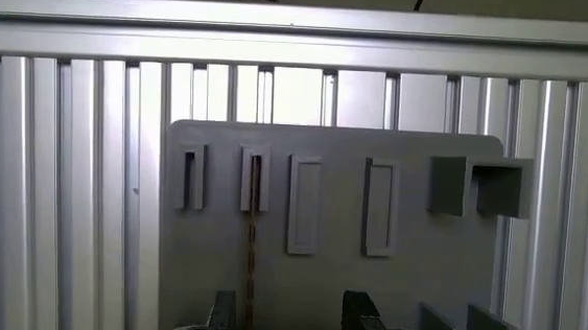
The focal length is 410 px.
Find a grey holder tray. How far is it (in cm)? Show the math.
Location: (369, 211)
Opposite edges: (162, 261), (491, 277)
Size in pixels = √((491 − 162)² + (277 − 261)²) = 329 px
Actual size ≈ 20.6 cm
Distance = focal length × actual size / size in pixels = 410 × 20.6 / 329 = 25.7 cm
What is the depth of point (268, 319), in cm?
25.1
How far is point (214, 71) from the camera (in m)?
0.246
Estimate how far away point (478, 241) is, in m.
0.258
